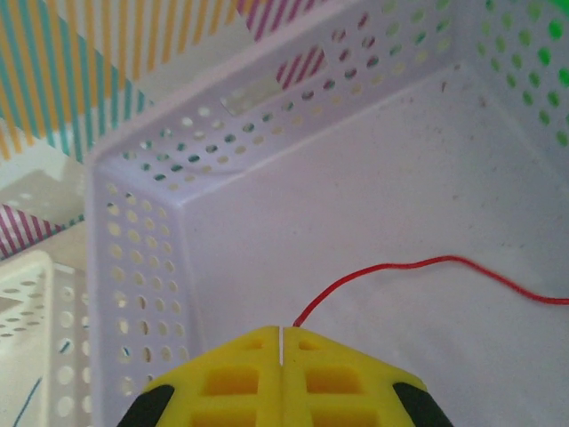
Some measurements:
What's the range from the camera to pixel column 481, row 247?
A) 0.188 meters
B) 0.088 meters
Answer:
A) 0.188 meters
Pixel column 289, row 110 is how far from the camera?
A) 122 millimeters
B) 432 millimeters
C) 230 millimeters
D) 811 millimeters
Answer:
C) 230 millimeters
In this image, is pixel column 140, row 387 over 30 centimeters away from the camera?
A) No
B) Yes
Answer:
A) No
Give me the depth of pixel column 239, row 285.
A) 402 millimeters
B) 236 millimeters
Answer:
B) 236 millimeters
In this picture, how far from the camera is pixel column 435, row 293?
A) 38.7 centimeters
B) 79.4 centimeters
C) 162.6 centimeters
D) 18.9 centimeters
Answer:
D) 18.9 centimeters
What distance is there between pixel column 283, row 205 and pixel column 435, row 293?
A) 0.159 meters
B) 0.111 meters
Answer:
B) 0.111 meters
